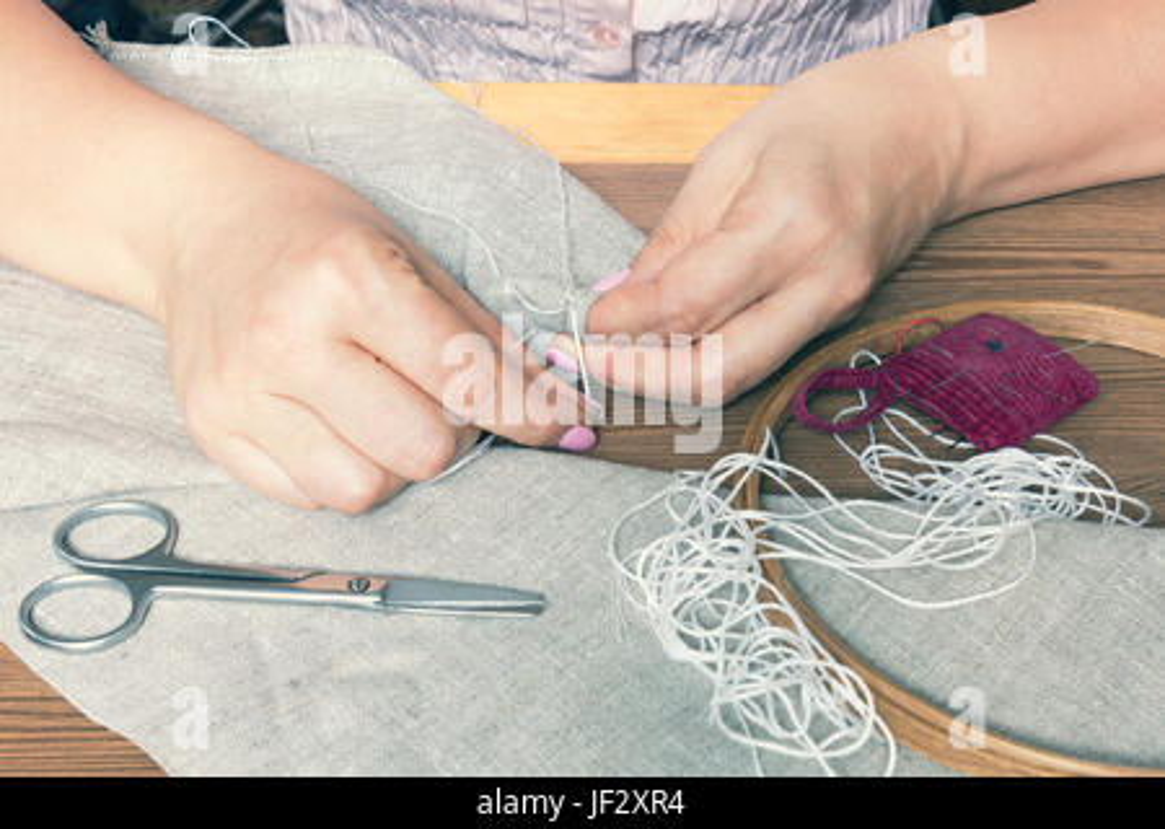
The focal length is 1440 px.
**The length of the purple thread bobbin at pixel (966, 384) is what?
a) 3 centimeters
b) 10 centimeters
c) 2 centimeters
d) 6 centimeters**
b

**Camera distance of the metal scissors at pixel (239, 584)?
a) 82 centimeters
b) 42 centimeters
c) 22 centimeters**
b

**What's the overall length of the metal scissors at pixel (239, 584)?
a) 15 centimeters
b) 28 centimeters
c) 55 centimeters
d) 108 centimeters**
a

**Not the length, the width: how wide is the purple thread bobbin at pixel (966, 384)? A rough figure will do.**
4 centimeters

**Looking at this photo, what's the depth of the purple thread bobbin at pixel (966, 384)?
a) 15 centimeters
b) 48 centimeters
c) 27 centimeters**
b

